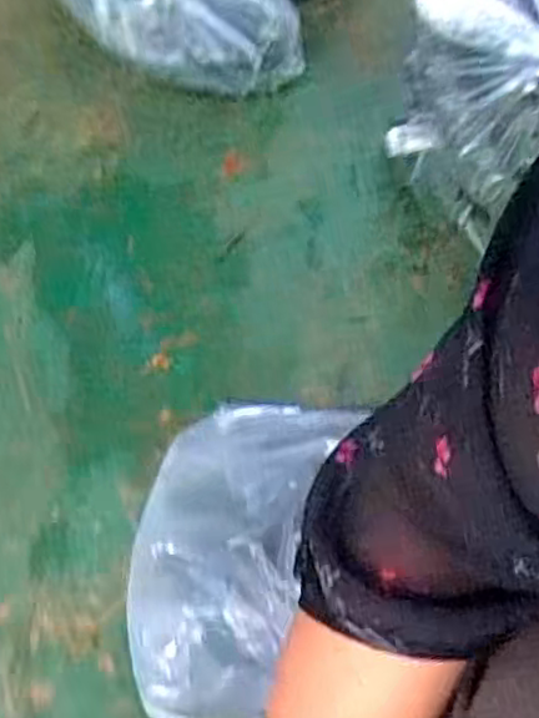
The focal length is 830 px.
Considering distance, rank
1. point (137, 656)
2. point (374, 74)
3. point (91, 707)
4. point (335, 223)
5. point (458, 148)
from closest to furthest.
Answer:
1. point (137, 656)
2. point (91, 707)
3. point (458, 148)
4. point (335, 223)
5. point (374, 74)

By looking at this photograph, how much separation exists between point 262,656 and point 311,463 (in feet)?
0.54

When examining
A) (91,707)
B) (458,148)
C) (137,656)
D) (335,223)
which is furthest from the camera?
(335,223)

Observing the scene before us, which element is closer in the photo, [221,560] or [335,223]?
[221,560]

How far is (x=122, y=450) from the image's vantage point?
0.84 m

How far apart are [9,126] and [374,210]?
0.44 meters

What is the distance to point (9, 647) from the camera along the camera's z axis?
74.4cm

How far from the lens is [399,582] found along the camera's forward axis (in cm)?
31.0

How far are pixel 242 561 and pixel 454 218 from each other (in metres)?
0.44

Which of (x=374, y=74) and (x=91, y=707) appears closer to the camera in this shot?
(x=91, y=707)

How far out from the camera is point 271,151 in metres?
0.98

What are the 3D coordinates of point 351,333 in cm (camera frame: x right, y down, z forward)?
(8.8, -2.7, 89.5)

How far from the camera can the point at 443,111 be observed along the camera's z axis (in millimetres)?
849

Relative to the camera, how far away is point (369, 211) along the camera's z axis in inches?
37.26

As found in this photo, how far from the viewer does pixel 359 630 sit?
0.32 m

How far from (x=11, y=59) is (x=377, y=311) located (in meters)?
0.50

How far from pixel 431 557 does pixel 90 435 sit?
58.1cm

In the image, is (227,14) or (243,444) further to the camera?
(227,14)

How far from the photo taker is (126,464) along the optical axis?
83.5cm

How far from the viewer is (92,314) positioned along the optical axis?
88.4 centimetres

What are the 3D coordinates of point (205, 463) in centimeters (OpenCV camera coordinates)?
(-5.7, 9.3, 74.1)

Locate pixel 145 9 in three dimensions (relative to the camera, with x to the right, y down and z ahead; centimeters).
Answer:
(-13.2, -37.6, 96.1)

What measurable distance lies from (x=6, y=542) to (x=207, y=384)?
0.25m
